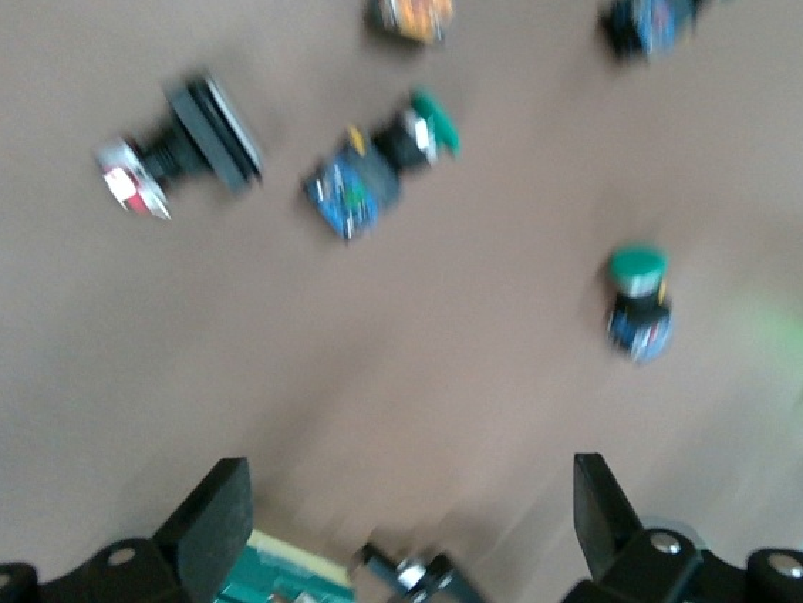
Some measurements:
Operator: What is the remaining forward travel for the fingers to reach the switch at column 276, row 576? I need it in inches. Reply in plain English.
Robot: The switch at column 276, row 576 lies ahead of the gripper tips, along the gripper axis, by 5.5 inches.
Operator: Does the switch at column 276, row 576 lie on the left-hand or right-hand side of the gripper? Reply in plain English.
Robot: With respect to the fingers, the switch at column 276, row 576 is located on the left.
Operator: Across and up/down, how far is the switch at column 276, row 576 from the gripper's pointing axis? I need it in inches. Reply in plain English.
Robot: To center the switch at column 276, row 576 on the tool axis, the gripper moves 3.5 inches left and 5.5 inches down.
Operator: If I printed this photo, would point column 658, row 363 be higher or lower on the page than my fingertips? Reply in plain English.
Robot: Point column 658, row 363 is higher in the photo.
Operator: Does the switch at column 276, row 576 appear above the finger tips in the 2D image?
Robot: No.
